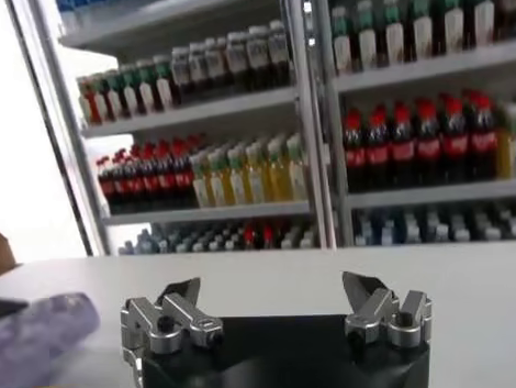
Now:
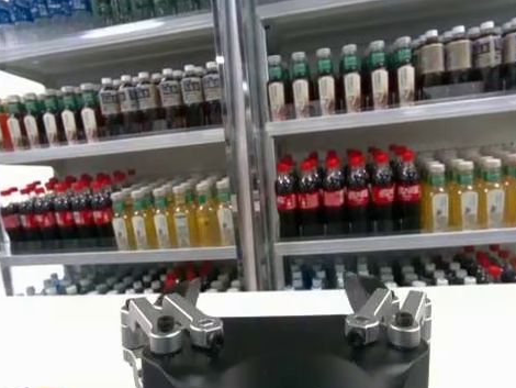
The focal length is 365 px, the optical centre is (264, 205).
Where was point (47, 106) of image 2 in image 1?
[126, 80]
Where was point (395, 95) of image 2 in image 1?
[471, 37]
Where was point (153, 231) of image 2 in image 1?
[230, 190]
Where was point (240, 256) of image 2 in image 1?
[313, 209]
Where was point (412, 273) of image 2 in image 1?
[485, 220]
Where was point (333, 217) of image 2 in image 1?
[403, 168]
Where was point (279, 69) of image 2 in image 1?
[344, 21]
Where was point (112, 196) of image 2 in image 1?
[191, 159]
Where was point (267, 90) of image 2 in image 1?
[332, 45]
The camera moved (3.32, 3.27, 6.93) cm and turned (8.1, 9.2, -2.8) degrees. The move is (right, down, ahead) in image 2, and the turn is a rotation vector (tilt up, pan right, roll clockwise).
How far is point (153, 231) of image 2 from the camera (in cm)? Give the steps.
In image 1: (230, 190)
Lens distortion: small
With the camera's turn undone = (230, 190) rotated by (-8.1, -9.2, 2.8) degrees = (169, 239)
Disparity in x = 169 - 153 = 16 px
Pixels from centre = 169 - 264 = -95 px
Depth = (focal length * move right - pixels from centre * move ahead) / disparity = (365 * 3.32 - (-95) * 6.93) / 16 = (1211.8 - (-658.35)) / 16 = 1870.15 / 16 = 116.9 cm
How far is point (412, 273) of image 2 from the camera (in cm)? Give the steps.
In image 1: (485, 220)
Lens distortion: small
With the camera's turn undone = (485, 220) rotated by (-8.1, -9.2, 2.8) degrees = (412, 278)
Disparity in y = 278 - 273 = 5 px, too small to triangulate
Depth by eye ~ 112.4 cm
